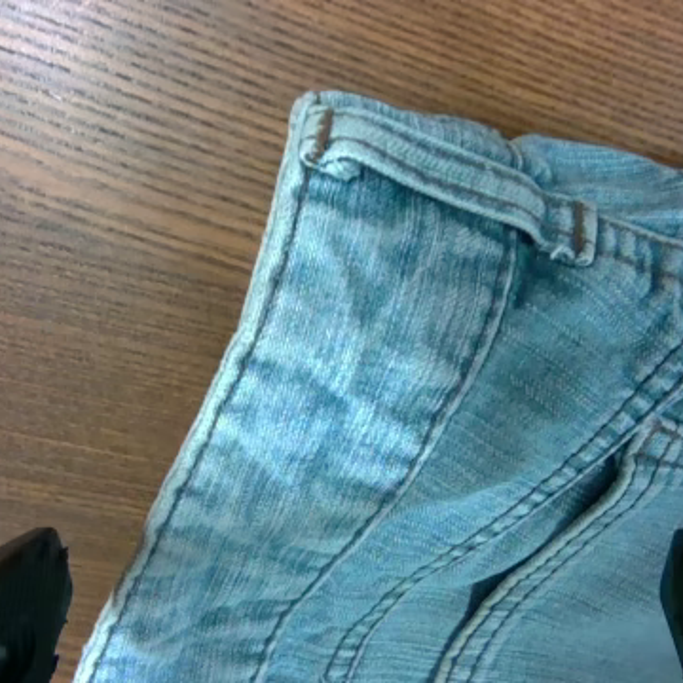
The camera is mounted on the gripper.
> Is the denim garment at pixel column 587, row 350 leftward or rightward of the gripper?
Going by the photo, right.
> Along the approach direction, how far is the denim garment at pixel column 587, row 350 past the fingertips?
Around 5.0 cm forward.
